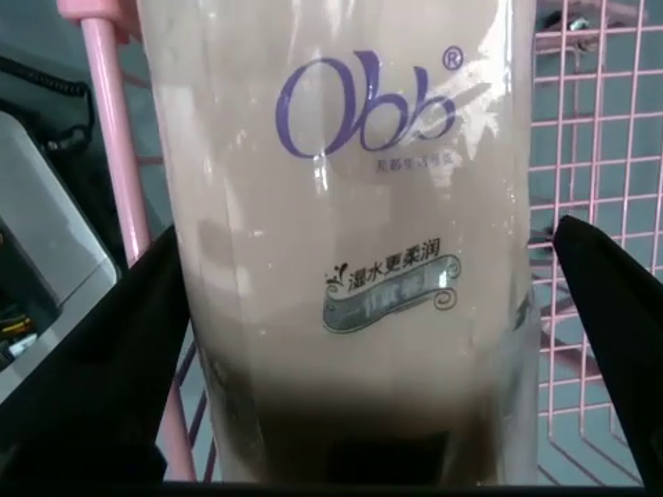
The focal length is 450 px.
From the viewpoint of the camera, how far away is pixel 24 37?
0.672 m

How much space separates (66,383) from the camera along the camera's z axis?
75 millimetres

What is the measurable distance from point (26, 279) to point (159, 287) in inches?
24.37

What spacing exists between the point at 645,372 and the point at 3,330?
0.850 metres

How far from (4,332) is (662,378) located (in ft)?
2.797

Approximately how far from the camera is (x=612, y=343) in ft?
0.319

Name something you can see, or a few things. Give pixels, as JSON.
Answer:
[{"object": "pack", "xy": [352, 164]}]

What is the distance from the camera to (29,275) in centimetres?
60.2

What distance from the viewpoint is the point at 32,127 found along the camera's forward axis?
1.883ft

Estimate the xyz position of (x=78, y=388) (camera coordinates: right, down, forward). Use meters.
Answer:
(-0.041, 0.023, 0.075)

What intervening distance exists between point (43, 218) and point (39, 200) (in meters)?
0.023

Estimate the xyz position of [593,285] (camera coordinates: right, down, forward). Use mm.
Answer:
(61, 9, 105)

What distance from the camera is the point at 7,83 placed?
646mm

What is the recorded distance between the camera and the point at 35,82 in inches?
24.70

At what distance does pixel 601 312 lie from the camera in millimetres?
101
